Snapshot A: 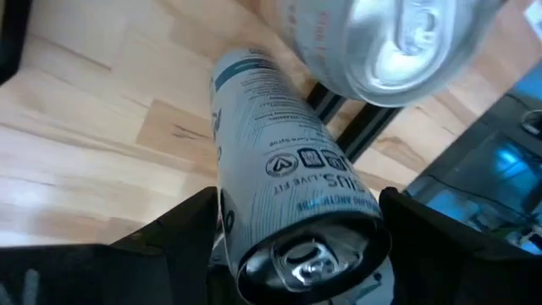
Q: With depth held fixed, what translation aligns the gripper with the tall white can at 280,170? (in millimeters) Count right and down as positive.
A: -9, -18
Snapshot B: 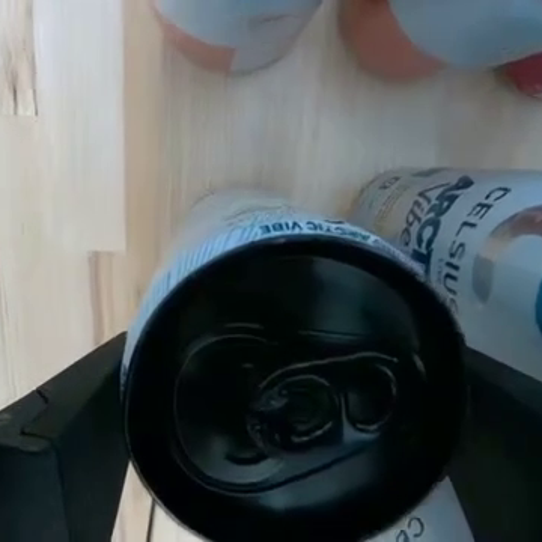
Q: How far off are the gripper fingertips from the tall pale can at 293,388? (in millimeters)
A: 28
